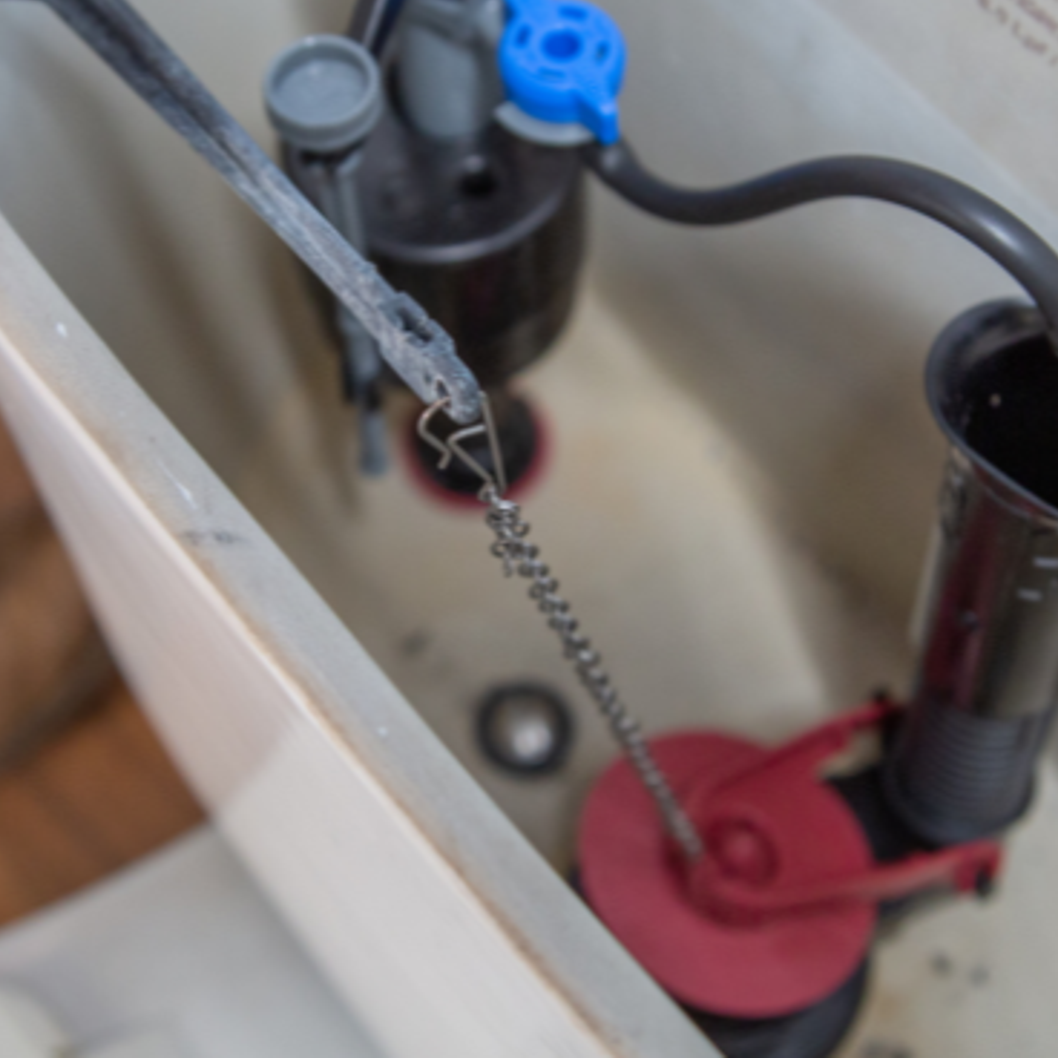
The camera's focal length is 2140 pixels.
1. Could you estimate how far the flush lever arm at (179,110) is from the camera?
20.0 in
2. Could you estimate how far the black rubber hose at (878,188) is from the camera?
19.6 in
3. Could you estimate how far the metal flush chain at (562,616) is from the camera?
19.5 in
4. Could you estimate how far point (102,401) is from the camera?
17.9 in
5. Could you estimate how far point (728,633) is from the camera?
30.1 in
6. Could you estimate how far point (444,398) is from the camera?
17.8 in
